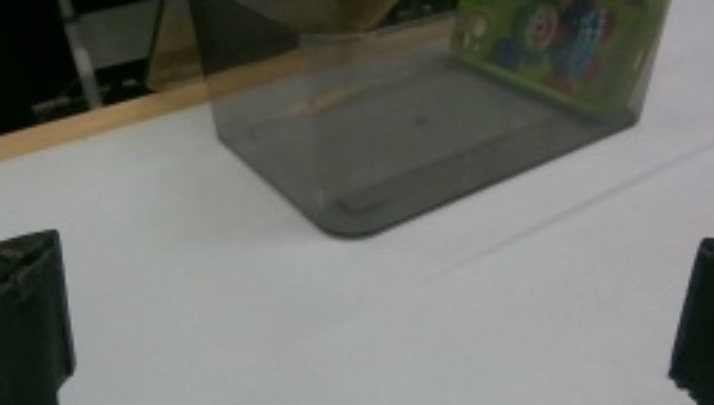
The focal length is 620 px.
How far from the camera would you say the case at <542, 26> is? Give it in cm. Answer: 30.0 centimeters from the camera.
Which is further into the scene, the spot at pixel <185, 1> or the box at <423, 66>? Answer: The spot at pixel <185, 1> sits farther back.
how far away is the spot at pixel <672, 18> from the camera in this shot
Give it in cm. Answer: It's 54.4 centimeters away.
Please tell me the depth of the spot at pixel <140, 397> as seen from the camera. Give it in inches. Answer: Maybe 8.7 inches.
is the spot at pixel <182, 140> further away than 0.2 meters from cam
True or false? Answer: True.
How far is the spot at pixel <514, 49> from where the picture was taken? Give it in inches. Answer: Around 11.6 inches.
